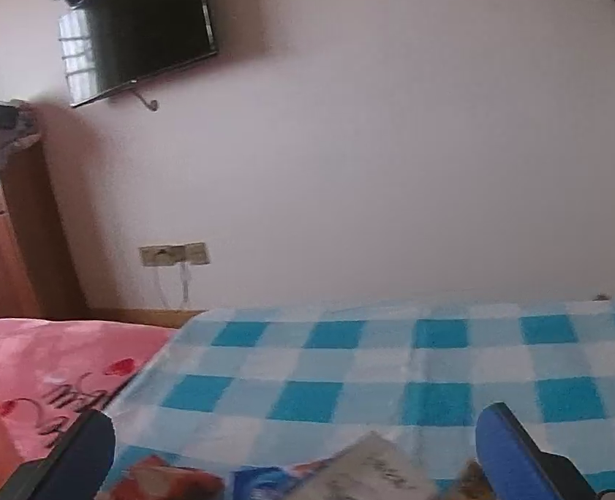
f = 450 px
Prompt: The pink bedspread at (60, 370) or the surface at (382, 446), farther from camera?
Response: The pink bedspread at (60, 370), it's more distant.

